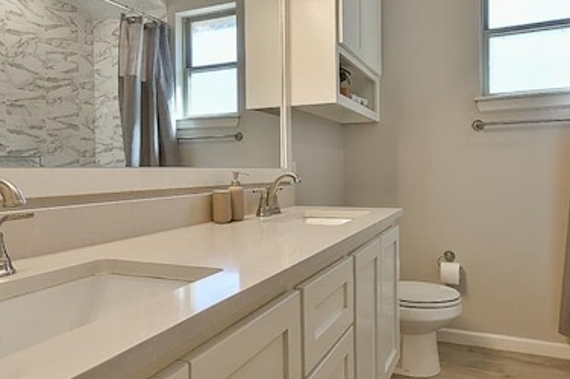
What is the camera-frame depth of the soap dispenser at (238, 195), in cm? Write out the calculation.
Opposite edges: (235, 170), (239, 221)
True size parallel to the image plane ≈ 18.6 cm
Size in pixels = √((239 − 235)² + (221 − 170)²) = 51 px
Focal length ≈ 420 px
Depth = focal length × true size / size in pixels = 420 × 18.6 / 51 = 153.2 cm
